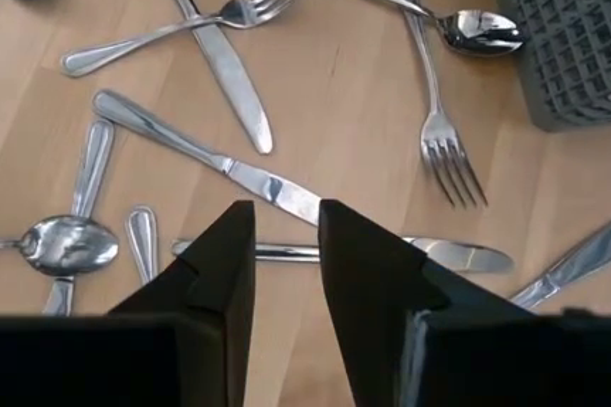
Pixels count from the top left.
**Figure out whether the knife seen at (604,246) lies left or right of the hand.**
Right for the knife seen at (604,246).

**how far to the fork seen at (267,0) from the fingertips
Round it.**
27cm from the fingertips.

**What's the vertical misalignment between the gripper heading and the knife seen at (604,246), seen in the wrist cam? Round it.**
Move 11cm down.

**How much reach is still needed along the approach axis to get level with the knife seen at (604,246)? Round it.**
16cm.

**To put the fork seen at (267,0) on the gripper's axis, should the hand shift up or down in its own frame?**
It's up.

